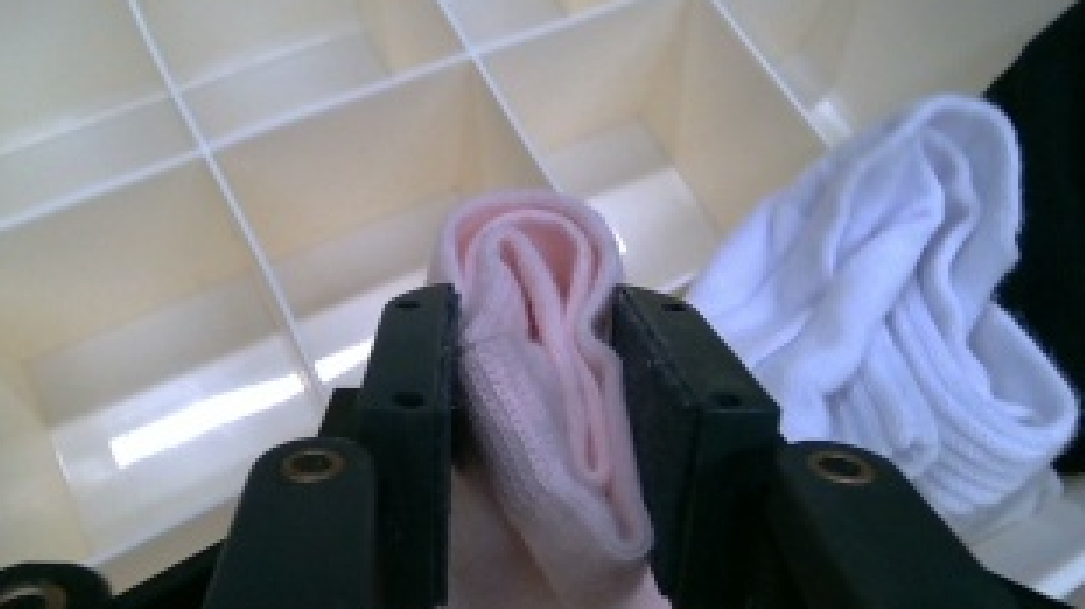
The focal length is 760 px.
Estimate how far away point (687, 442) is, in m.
0.080
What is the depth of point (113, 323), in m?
0.175
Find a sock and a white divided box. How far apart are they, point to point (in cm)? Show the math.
Sock: at (845, 285), depth ~ 12.4 cm
White divided box: at (120, 148), depth ~ 19.5 cm
Difference across the image ~ 15.8 cm
Depth difference = 19.5 - 12.4 = 7.1 cm
Total distance = sqrt(difference across the image**2 + depth difference**2) = sqrt(15.8**2 + 7.1**2) = 17.3 cm
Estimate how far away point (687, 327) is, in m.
0.095
